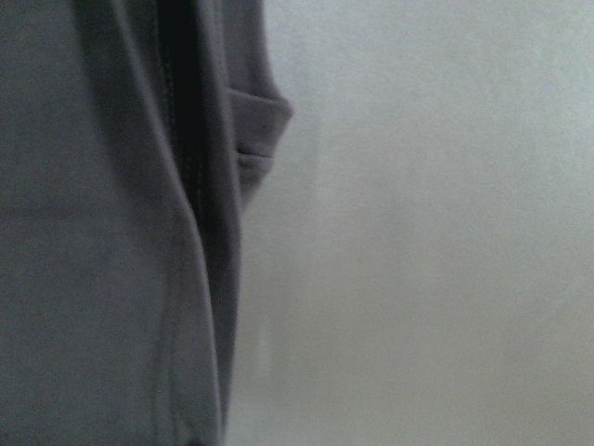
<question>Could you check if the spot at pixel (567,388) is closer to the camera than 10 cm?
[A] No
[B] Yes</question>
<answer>A</answer>
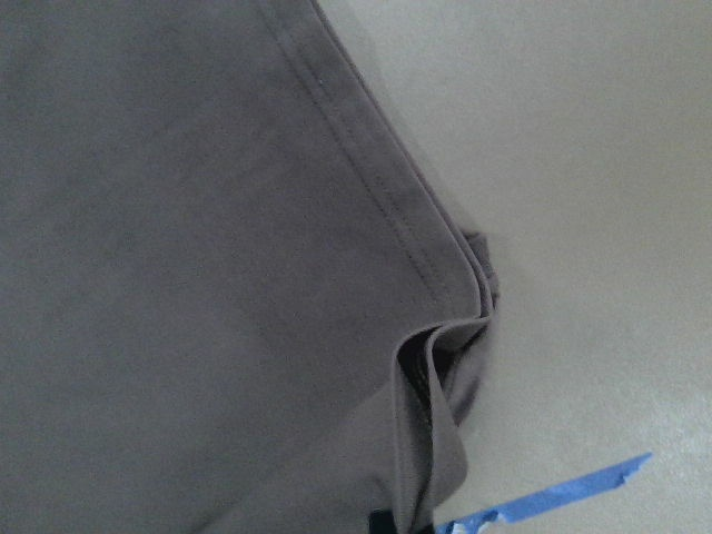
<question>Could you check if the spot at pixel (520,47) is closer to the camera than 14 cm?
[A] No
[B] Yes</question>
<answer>A</answer>
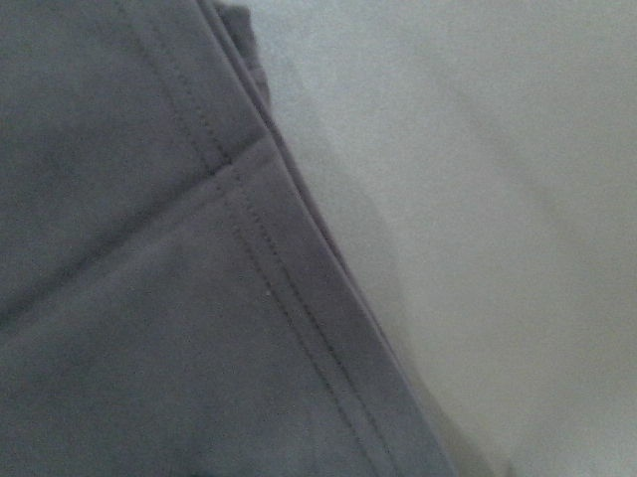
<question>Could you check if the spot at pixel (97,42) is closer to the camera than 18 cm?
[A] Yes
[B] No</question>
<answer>A</answer>
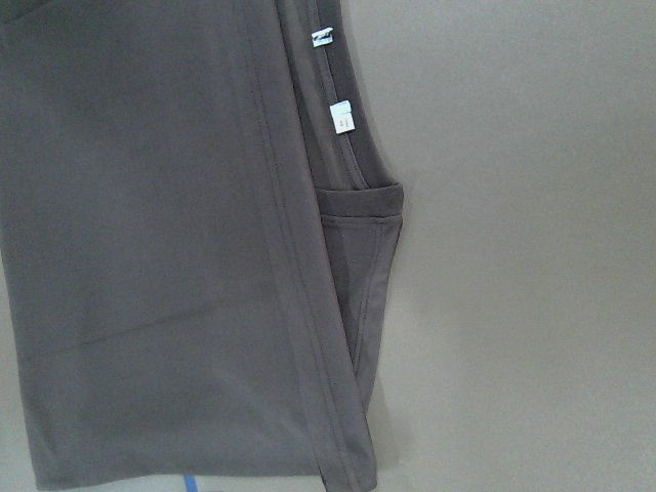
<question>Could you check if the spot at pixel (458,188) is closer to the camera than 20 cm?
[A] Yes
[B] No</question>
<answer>B</answer>
